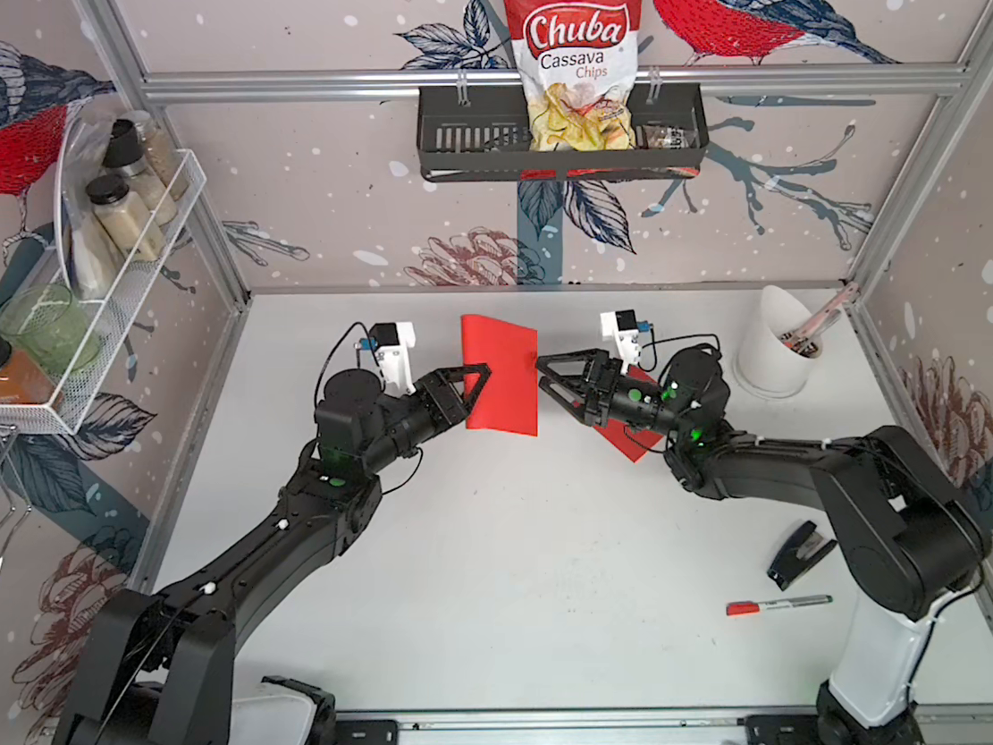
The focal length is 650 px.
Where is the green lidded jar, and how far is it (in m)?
(49, 328), 0.719 m
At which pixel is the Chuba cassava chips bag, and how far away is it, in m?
(575, 28), 0.809 m
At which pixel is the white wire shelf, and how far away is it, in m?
(64, 348), 0.671 m
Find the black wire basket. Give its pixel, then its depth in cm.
(466, 133), 95.6 cm
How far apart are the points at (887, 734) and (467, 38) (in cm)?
98.0
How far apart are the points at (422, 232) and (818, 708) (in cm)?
91.9
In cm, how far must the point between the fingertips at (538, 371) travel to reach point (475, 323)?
10.2
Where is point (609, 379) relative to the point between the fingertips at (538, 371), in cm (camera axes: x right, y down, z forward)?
8.2, 0.7, -6.3
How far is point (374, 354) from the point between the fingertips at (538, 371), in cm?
21.4
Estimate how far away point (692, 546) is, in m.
0.913
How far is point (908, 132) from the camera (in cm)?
106.6
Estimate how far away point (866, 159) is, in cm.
110.0
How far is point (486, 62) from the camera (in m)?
0.971
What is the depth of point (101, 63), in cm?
89.5
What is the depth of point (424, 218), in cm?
117.3
